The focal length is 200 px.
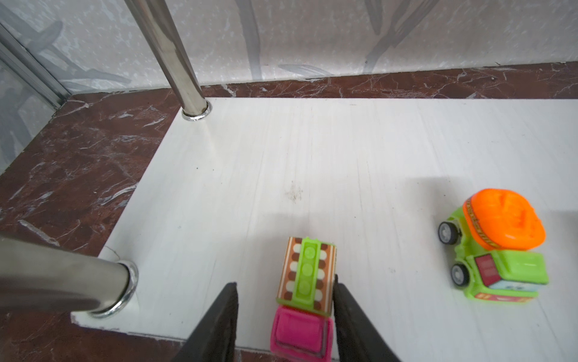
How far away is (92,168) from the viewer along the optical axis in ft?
0.888

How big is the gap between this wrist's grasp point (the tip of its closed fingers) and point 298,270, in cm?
1.2

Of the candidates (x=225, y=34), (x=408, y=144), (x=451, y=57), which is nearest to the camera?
(x=408, y=144)

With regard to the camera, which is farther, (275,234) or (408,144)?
(408,144)

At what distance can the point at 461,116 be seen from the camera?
186 mm

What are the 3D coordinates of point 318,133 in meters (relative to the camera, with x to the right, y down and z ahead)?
(0.028, -0.039, 0.186)

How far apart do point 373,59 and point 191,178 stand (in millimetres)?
357

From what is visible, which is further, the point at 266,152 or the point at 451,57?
the point at 451,57

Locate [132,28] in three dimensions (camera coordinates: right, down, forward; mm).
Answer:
(-248, -225, 323)

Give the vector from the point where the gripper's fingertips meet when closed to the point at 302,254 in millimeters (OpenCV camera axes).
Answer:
(8, -16, 8)

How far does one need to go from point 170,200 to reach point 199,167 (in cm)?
3.3

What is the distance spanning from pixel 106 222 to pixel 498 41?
61.8cm

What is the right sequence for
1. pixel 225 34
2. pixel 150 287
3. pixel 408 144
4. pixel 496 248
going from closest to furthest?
pixel 496 248 < pixel 150 287 < pixel 408 144 < pixel 225 34

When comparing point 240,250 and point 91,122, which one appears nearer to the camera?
point 240,250

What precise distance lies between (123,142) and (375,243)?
0.347 meters

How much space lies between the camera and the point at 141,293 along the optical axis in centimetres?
12.5

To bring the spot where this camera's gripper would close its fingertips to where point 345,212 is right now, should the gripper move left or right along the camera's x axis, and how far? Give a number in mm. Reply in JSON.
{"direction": "right", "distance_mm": 42}

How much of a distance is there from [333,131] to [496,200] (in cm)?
11.7

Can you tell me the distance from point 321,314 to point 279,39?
368 millimetres

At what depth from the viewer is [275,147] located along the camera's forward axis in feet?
0.592

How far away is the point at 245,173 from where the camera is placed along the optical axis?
16.8 centimetres

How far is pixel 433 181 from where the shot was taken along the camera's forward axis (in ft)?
0.500

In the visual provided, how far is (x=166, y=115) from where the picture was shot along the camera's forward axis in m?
0.320

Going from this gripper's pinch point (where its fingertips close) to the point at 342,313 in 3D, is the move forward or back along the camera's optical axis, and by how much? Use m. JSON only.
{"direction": "back", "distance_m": 0.017}

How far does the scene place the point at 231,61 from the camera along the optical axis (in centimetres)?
36.2

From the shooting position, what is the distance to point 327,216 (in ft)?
0.469

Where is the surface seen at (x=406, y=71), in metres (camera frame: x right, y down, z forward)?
(0.211, -0.181, 0.361)
